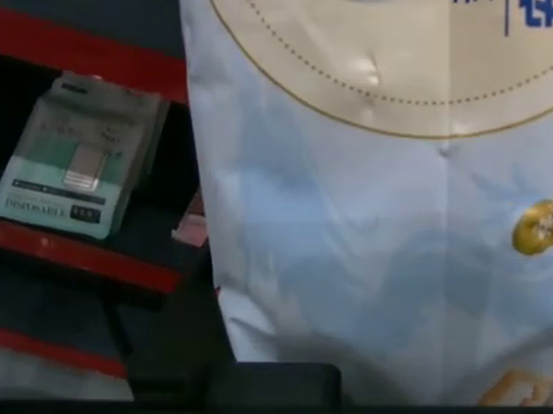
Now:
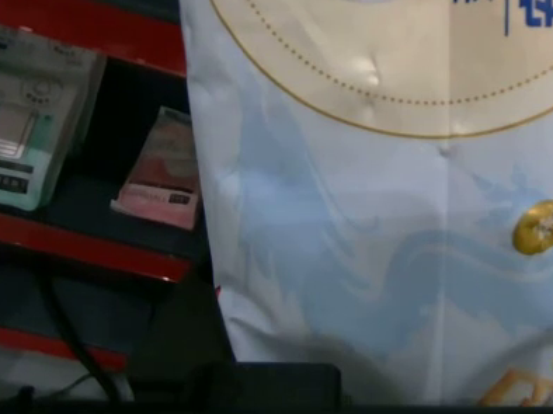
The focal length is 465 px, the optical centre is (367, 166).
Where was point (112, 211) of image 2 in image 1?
[172, 240]
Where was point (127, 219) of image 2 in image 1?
[184, 247]
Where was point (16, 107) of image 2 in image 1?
[92, 145]
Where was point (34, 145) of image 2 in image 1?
[106, 179]
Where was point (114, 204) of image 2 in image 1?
[174, 233]
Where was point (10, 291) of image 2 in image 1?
[80, 314]
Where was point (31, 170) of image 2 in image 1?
[103, 202]
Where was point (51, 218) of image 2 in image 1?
[117, 246]
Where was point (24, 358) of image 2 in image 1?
[90, 378]
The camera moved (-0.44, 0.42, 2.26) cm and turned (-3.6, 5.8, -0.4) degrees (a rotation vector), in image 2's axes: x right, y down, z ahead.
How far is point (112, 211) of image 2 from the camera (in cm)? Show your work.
In image 1: (172, 240)
Lens distortion: small
Corrected for the turn = (172, 240) rotated by (3.6, -5.8, 0.4) degrees = (115, 212)
Parallax in x = 115 − 112 = 3 px, too small to triangulate
Estimated depth ≈ 69.4 cm
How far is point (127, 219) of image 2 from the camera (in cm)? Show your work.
In image 1: (184, 247)
Lens distortion: small
Corrected for the turn = (184, 247) rotated by (3.6, -5.8, 0.4) degrees = (129, 219)
Parallax in x = 129 − 127 = 2 px, too small to triangulate
Estimated depth ≈ 69.2 cm
